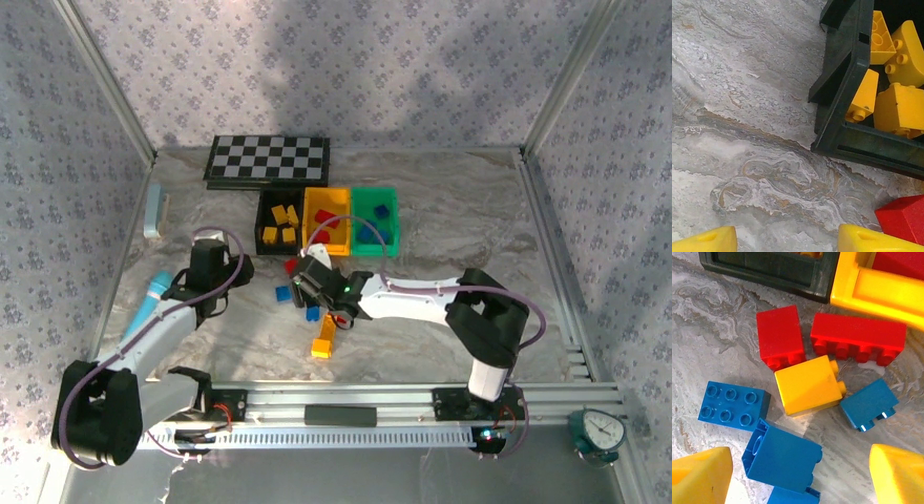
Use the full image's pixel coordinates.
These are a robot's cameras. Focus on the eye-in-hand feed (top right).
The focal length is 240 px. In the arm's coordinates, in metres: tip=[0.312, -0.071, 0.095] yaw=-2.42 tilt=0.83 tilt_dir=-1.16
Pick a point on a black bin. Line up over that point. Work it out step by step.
Black bin: pixel (878, 150)
Spot straight below the gripper: (748, 235)
Offset right in the image ≈ 0.085 m
Offset up in the image ≈ 0.057 m
Image right, in the arm's axes = (cos(yaw), sin(yaw)) = (cos(-2.42), sin(-2.42)) = (-0.751, -0.661)
Image up, in the arm's axes = (-sin(yaw), cos(yaw)) = (0.661, -0.751)
Move = offset right * image right + offset up * image up = 0.085 * (-0.751, -0.661) + 0.057 * (0.661, -0.751) = (-0.026, -0.099) m
Goal = tip + move = (0.312, -0.071) + (-0.026, -0.099) = (0.286, -0.170) m
Length of the move = sqrt((-0.026)^2 + (-0.099)^2) = 0.102 m
Lined up before moving (within 0.02 m)? 0.102 >= 0.02, so no
